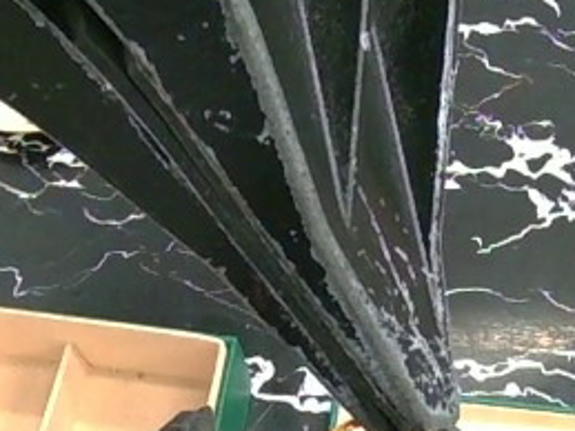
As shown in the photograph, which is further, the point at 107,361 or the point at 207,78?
the point at 107,361

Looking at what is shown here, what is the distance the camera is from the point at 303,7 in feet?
0.41

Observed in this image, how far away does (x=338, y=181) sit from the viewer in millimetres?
119

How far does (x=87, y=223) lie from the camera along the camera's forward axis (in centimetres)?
49.3

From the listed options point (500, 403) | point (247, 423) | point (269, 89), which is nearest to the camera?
point (269, 89)

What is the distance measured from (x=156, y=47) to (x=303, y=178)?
0.02 metres

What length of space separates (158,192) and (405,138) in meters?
0.04

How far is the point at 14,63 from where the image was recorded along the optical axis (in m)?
0.11

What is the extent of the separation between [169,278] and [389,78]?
0.34 metres

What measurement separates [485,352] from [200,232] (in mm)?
341

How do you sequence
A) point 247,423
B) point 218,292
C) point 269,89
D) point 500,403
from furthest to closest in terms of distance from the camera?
1. point 218,292
2. point 247,423
3. point 500,403
4. point 269,89

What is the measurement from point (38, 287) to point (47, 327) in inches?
2.93

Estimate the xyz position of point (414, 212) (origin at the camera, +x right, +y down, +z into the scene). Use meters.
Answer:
(0.020, 0.000, 0.134)

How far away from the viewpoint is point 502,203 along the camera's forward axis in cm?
47.8

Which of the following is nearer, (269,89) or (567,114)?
(269,89)

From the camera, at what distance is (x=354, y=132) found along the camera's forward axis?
121 millimetres

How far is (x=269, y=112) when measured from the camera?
103 millimetres

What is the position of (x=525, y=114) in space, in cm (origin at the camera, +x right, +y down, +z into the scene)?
(13.8, -5.8, 50.8)

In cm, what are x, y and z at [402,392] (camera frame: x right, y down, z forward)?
(1.7, 2.5, 12.3)

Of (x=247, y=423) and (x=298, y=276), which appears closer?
(x=298, y=276)

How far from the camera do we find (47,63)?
106mm

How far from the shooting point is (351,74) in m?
0.12

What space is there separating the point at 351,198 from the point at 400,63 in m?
0.03
